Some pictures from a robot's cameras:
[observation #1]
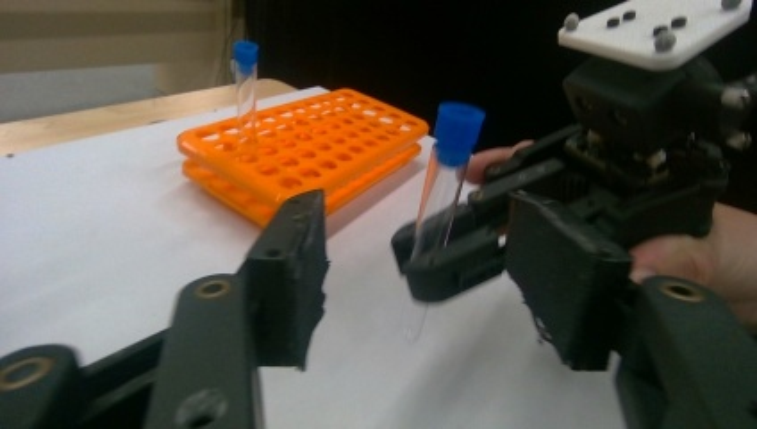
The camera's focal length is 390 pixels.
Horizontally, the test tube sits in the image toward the left.
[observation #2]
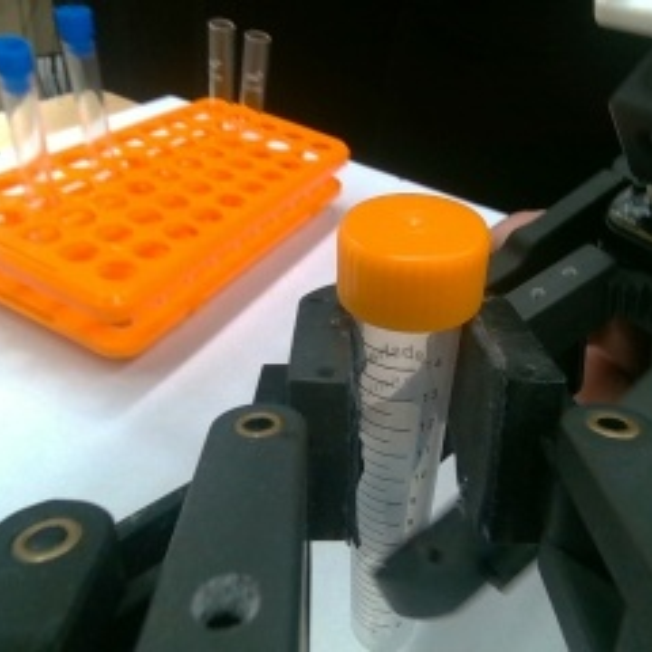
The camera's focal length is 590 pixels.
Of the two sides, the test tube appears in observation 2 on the left.
